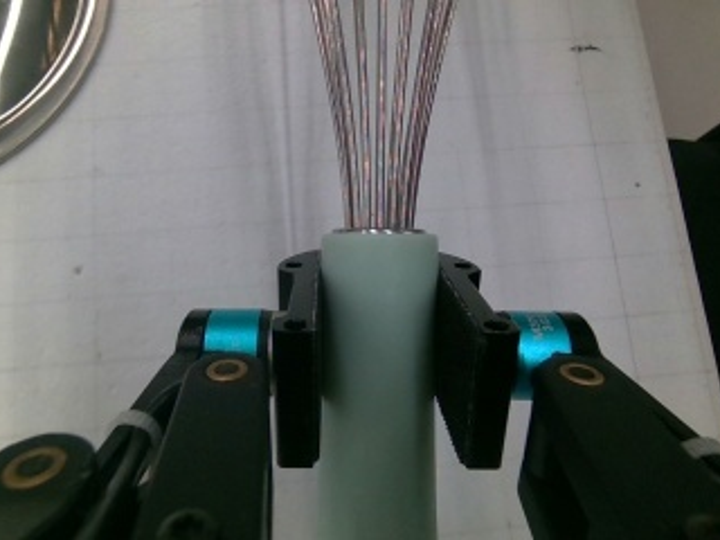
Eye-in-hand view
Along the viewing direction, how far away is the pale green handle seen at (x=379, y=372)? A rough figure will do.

8cm.

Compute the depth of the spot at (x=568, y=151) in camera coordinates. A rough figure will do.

17cm.

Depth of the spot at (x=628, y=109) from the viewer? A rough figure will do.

18cm.

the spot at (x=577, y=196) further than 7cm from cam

Yes.

